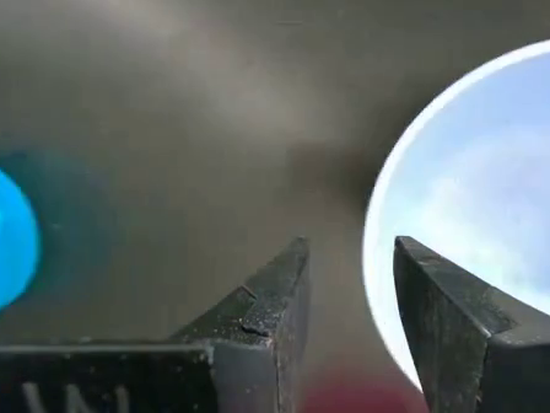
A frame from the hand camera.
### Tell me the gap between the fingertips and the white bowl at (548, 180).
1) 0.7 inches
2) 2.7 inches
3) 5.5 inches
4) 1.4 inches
3) 5.5 inches

